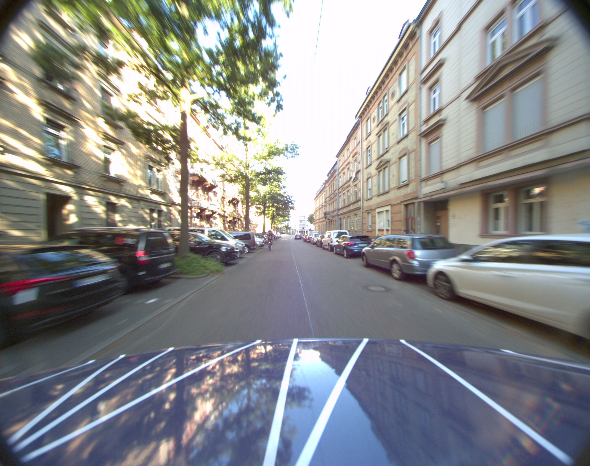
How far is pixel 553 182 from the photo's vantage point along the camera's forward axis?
22.6ft

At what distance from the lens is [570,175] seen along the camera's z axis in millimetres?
6437

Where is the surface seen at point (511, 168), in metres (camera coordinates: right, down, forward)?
(8.23, -2.53, 7.90)

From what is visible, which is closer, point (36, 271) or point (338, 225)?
point (36, 271)

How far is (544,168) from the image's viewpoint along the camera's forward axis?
700 centimetres

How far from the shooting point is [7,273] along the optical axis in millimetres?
2806

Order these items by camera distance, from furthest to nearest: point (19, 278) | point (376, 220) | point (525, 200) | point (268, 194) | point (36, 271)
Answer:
point (268, 194) > point (376, 220) > point (525, 200) > point (36, 271) > point (19, 278)

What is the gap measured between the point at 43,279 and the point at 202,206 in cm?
2297

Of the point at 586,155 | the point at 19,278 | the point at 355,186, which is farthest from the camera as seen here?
the point at 355,186

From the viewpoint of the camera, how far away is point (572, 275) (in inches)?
103

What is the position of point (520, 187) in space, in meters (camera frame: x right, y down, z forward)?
(8.49, -1.82, 7.86)

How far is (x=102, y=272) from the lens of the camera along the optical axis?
383cm

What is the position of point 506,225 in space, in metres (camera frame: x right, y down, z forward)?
(8.80, -0.41, 8.68)

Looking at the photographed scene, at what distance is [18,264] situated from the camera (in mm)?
2974

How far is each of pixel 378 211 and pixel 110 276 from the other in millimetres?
20058

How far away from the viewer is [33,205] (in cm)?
908

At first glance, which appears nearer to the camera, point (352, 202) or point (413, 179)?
point (413, 179)

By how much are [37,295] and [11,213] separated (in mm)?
9732

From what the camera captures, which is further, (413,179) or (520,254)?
(413,179)

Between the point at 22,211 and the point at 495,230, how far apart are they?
803 inches

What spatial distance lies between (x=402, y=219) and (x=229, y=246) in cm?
1281

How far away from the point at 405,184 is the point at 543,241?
9.53 metres

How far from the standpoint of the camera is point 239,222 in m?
46.5
